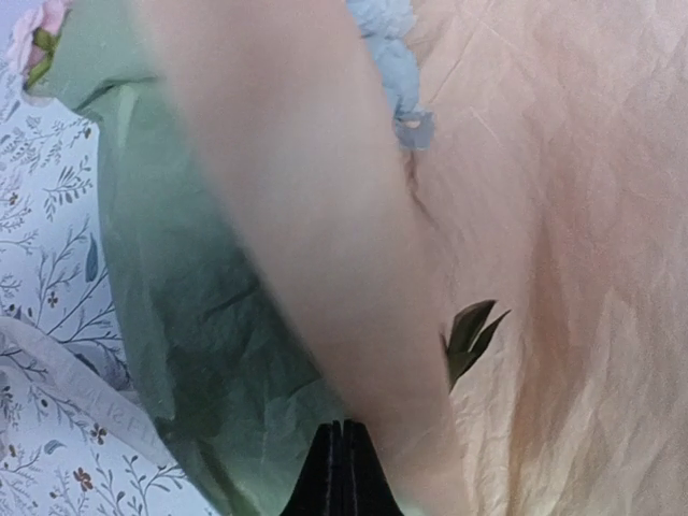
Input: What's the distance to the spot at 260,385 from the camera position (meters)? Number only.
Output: 0.130
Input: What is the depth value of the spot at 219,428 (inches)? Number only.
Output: 5.3
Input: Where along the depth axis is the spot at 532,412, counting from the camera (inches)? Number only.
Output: 5.5
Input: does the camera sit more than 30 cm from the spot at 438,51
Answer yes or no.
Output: no
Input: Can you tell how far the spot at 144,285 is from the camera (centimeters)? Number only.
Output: 12.8
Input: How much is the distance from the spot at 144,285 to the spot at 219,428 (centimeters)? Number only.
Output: 6.5
